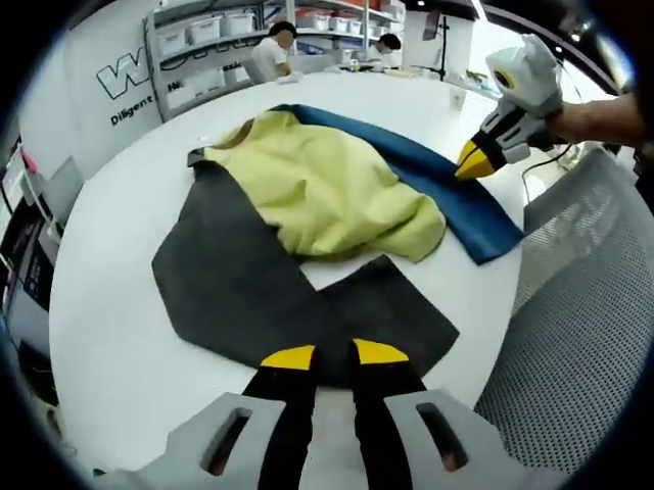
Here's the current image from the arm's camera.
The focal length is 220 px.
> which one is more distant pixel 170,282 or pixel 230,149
Pixel 230,149.
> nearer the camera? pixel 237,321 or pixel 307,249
Pixel 237,321.
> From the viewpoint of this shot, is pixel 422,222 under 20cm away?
Yes.
